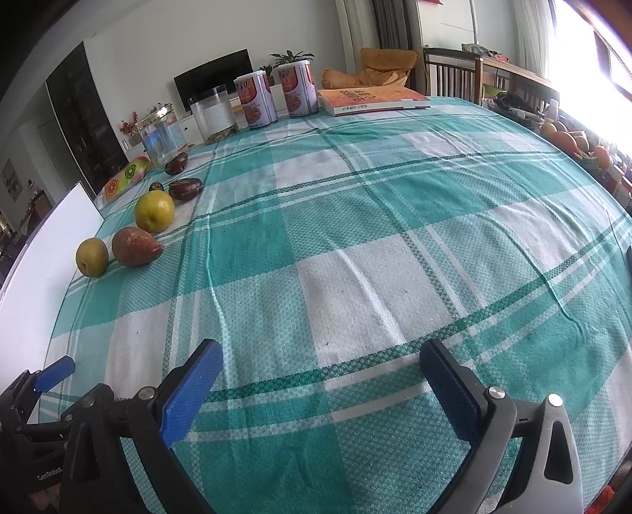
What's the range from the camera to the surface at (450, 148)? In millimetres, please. 243 mm
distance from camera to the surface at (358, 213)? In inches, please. 7 in
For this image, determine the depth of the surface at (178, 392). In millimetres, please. 68 mm
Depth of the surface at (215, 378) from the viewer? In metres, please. 0.10 m
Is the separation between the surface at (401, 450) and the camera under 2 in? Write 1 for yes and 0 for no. 0
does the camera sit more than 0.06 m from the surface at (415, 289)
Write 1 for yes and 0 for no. 1
